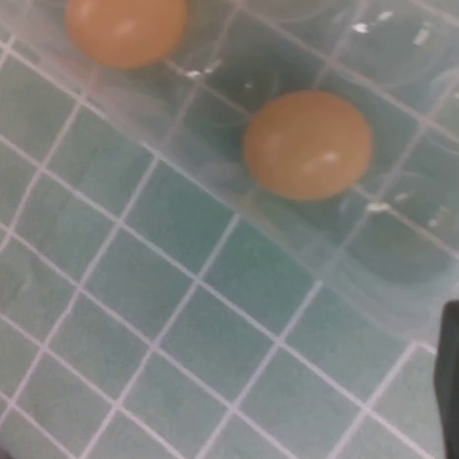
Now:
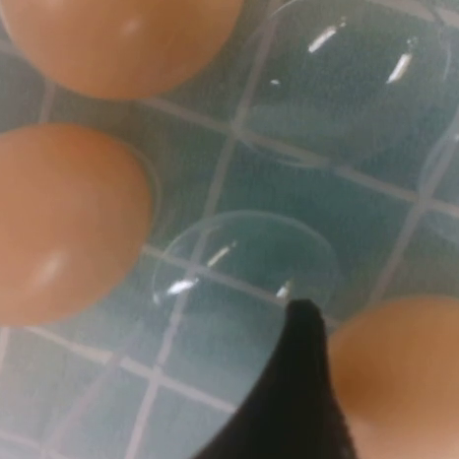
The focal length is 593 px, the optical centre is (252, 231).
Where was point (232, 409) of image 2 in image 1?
[201, 181]
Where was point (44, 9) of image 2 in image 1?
out of view
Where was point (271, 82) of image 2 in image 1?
out of view
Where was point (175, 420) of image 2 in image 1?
[164, 184]
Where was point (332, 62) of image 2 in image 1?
out of view
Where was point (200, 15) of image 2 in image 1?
out of view
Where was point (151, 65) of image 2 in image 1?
out of view
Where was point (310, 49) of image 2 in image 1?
out of view
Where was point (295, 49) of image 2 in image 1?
out of view
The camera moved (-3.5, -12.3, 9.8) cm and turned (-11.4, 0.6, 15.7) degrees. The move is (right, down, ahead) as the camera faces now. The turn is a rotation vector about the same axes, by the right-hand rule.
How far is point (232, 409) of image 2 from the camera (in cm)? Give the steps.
Same point in image 1: (201, 181)
Lens distortion: small
With the camera's turn undone = (201, 181) rotated by (11.4, -0.6, -15.7) degrees = (164, 77)
Parallax in y = 77 − 409 = -332 px
Pixels from centre = 77 − 231 = -154 px
Depth = (focal length × move down − pixels from centre × move ahead) / parallax = (593 × (-12.3) − (-154) × 9.8) / (-332) = (-7293.9 − (-1509.2)) / (-332) = -5784.7 / (-332) = 17.4 cm
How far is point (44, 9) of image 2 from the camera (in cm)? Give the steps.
Same point in image 1: out of view, so can't triangulate
Depth ≈ 10.6 cm
